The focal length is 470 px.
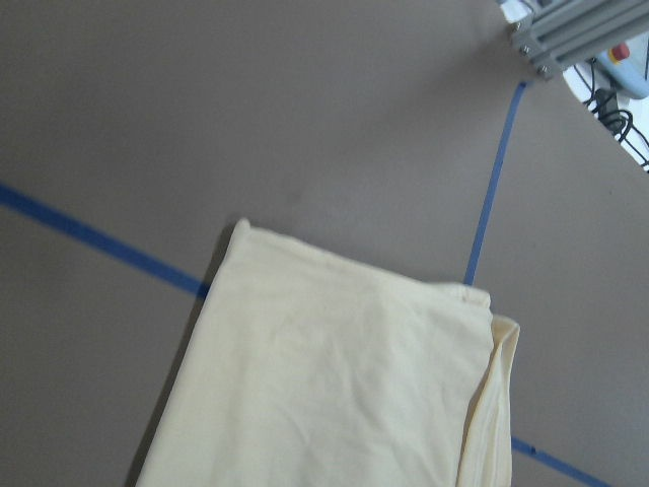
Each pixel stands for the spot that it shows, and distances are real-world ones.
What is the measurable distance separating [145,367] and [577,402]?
411 millimetres

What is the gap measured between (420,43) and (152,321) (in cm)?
32.3

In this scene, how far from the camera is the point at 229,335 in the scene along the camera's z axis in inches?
11.08

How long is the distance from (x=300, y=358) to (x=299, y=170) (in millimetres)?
127

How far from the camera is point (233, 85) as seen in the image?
0.311 metres

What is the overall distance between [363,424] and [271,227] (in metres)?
0.148

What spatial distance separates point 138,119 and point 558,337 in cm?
41.6

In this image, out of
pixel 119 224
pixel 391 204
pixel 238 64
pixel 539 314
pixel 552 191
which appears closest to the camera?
pixel 119 224

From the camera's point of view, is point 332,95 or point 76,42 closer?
point 76,42

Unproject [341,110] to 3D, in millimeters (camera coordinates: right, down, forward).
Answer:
(12, -103, 356)

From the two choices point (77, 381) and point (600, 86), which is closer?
point (77, 381)

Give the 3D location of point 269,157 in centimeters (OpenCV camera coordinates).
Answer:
(-3.8, -6.0, 31.8)

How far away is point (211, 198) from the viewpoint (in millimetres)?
291

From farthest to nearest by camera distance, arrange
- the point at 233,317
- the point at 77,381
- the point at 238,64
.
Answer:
1. the point at 238,64
2. the point at 233,317
3. the point at 77,381

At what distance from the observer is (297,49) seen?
343 mm

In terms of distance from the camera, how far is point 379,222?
36.1 centimetres

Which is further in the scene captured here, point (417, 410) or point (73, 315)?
point (417, 410)

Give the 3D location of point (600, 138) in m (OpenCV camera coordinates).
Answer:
(0.329, -0.129, 0.562)

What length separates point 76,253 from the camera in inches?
9.73

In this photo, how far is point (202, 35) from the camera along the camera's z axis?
0.999ft

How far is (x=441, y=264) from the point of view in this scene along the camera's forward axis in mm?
389

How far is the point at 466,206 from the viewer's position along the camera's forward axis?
1.364ft

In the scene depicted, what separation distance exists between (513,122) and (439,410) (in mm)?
292
